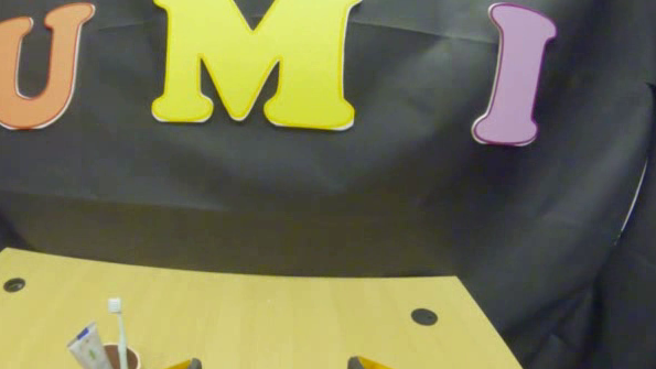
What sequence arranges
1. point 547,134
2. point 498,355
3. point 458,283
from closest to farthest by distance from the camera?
point 498,355, point 547,134, point 458,283

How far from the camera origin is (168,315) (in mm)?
529

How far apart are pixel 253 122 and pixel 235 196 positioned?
0.155 m

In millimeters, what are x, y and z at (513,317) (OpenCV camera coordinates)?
(487, 365, 758)

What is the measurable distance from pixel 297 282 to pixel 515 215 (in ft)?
1.586

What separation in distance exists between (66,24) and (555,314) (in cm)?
135.9

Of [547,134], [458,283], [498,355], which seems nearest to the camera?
[498,355]

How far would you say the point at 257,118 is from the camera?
0.586 metres

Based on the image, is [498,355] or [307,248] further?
[307,248]

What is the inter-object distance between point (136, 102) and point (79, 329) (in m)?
0.466

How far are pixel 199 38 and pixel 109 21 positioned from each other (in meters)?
0.191

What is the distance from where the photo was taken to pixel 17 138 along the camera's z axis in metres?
0.524

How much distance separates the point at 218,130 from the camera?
1.928 ft

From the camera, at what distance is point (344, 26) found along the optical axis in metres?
0.540

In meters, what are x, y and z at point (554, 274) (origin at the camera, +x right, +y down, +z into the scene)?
(0.564, 0.230, 0.715)

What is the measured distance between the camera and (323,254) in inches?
27.12

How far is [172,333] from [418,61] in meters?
0.658

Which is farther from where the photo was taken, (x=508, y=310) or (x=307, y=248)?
(x=508, y=310)

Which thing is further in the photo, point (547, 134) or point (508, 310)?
point (508, 310)

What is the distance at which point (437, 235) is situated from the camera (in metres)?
0.690

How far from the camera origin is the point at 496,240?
69.7cm

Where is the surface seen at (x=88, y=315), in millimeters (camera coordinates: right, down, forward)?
(-411, 255, 474)

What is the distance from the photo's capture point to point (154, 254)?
655mm
